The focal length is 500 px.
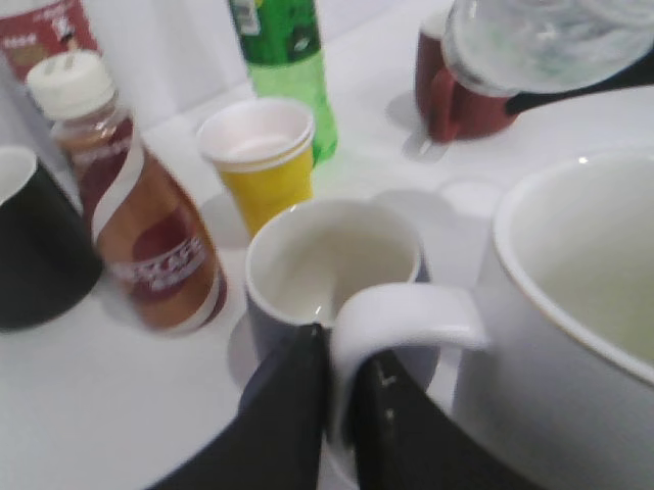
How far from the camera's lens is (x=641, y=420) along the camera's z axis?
0.070m

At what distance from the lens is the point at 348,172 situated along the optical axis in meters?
0.395

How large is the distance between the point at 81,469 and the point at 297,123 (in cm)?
22.2

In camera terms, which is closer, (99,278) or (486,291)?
(486,291)

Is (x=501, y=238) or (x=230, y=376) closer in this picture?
(x=501, y=238)

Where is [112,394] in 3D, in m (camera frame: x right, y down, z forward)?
(-0.116, 0.090, 0.274)

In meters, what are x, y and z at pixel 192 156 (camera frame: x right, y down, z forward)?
(-0.120, -0.063, 0.450)

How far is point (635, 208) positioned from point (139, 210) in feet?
0.670

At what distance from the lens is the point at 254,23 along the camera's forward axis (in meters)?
0.328

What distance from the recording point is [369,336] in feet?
0.310

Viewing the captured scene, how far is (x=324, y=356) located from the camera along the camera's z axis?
101 millimetres

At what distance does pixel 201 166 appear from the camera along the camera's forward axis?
435 millimetres

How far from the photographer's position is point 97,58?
219mm

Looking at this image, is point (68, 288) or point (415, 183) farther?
point (415, 183)

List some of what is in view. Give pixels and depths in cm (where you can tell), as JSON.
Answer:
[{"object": "yellow paper cup", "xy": [261, 154]}, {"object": "dark grey mug", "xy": [327, 276], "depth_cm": 26.6}]

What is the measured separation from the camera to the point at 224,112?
1.065 ft

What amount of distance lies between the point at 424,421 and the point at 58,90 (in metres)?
0.199

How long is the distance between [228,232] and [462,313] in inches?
11.16
